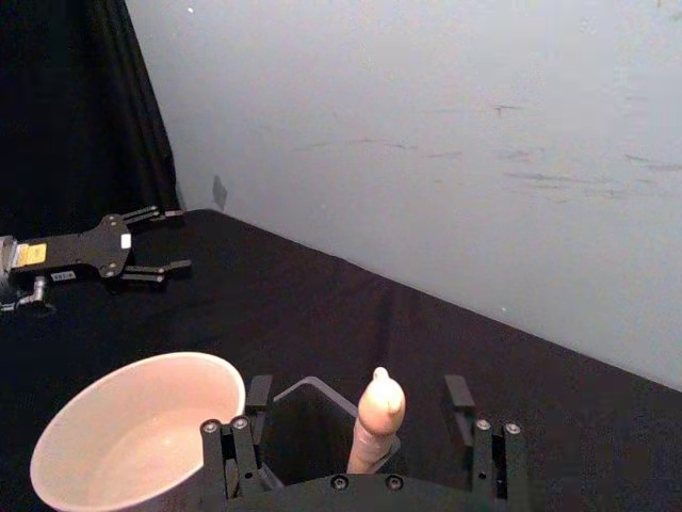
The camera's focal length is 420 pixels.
<question>quick check: the point at x=666, y=197 or the point at x=486, y=225 closer to cam?
1) the point at x=666, y=197
2) the point at x=486, y=225</question>
<answer>1) the point at x=666, y=197</answer>
<question>Which one is more distant from the lens: the point at x=114, y=288 or the point at x=581, y=99?
1) the point at x=581, y=99
2) the point at x=114, y=288</question>
<answer>2) the point at x=114, y=288</answer>
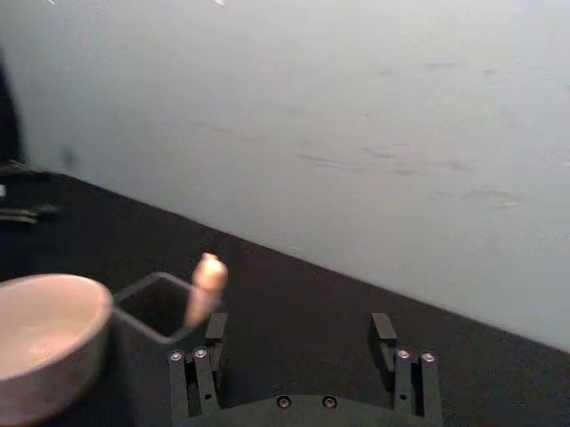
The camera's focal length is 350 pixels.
<question>quick check: the point at x=154, y=224 or the point at x=398, y=232 closer to cam?
1) the point at x=154, y=224
2) the point at x=398, y=232</question>
<answer>2) the point at x=398, y=232</answer>
<question>Which one is more distant from the lens: the point at x=369, y=392 or the point at x=399, y=163?
1) the point at x=399, y=163
2) the point at x=369, y=392</question>
<answer>1) the point at x=399, y=163</answer>
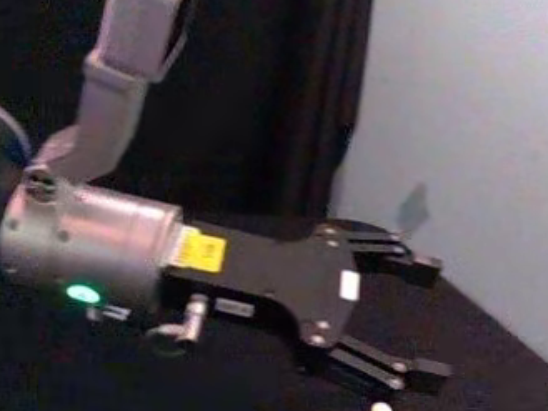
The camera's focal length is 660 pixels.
<question>quick check: the point at x=32, y=303 or the point at x=134, y=177 closer to cam?
1) the point at x=134, y=177
2) the point at x=32, y=303</question>
<answer>2) the point at x=32, y=303</answer>
<question>Which one is more distant from the lens: the point at x=352, y=30 or the point at x=417, y=258?
1) the point at x=417, y=258
2) the point at x=352, y=30</question>
<answer>2) the point at x=352, y=30</answer>
